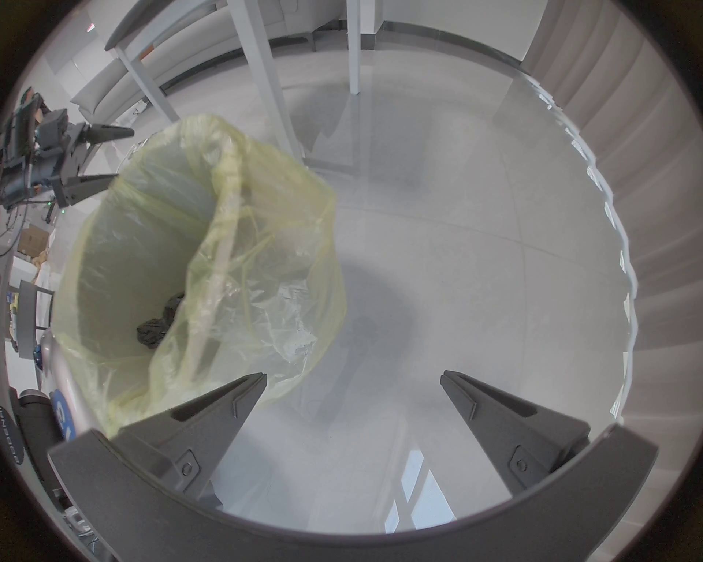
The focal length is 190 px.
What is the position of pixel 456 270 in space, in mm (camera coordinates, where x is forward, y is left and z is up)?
(322, -193, 21)

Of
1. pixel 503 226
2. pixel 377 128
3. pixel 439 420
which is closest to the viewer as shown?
pixel 439 420

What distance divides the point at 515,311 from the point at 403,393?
27.0 cm

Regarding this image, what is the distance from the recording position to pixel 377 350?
29.9 cm

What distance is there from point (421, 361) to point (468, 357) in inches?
3.57

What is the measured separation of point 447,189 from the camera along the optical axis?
361mm

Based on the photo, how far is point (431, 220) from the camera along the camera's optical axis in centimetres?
34.5

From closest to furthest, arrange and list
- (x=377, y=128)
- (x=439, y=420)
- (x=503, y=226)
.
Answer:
(x=439, y=420)
(x=503, y=226)
(x=377, y=128)

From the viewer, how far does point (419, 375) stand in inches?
11.24

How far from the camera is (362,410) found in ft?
0.902

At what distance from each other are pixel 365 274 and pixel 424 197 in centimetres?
20.6

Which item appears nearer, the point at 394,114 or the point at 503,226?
the point at 503,226

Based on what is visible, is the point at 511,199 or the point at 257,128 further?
the point at 257,128

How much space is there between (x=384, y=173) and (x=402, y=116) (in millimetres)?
250

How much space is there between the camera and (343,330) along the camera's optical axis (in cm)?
30.9

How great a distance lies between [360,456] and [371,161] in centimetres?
58.5

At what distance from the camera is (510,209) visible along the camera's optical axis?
34.8cm

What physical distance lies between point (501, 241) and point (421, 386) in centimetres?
33.0

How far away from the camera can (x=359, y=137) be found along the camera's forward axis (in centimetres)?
40.2

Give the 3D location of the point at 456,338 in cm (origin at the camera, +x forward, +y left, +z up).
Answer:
(29.6, -18.1, -9.9)

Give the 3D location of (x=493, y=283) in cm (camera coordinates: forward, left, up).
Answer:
(31.4, -27.3, -0.3)

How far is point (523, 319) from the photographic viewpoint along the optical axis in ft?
0.972

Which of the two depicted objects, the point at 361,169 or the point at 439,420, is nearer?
the point at 439,420
